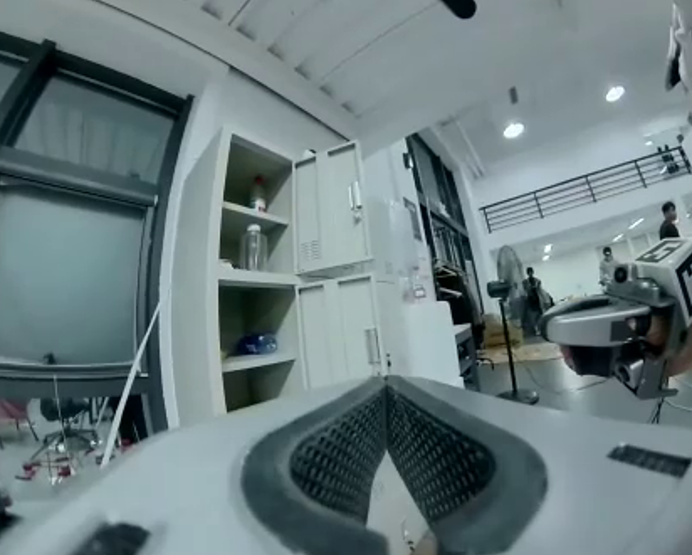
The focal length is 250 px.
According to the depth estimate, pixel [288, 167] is 91 cm from the camera.
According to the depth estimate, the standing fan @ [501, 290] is 200 cm from the camera.
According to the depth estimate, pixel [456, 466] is 6 cm from the camera.
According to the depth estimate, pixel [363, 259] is 72 cm from the camera.
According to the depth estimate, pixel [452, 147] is 511 cm from the camera.
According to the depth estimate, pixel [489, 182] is 597 cm from the camera.
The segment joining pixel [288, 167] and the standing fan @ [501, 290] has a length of 201 cm.
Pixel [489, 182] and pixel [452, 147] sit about 176 cm from each other.
